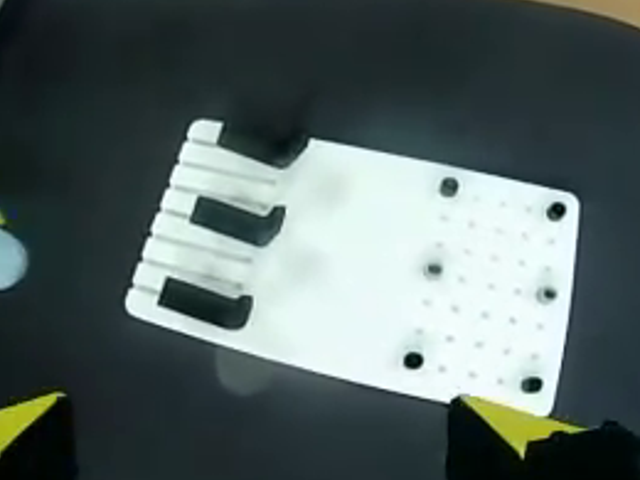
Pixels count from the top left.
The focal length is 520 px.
Compared to 300 mm, is the board wider?
Nope.
Estimate the camera's range to the board.
337 mm.
